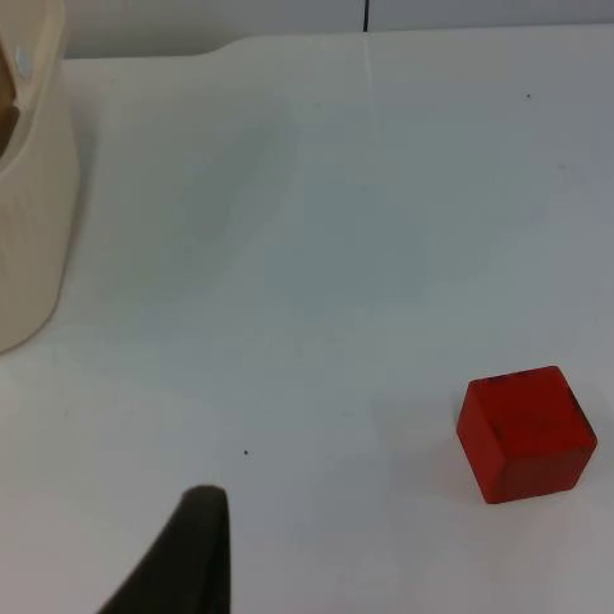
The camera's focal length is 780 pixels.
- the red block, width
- Around 7 centimeters.
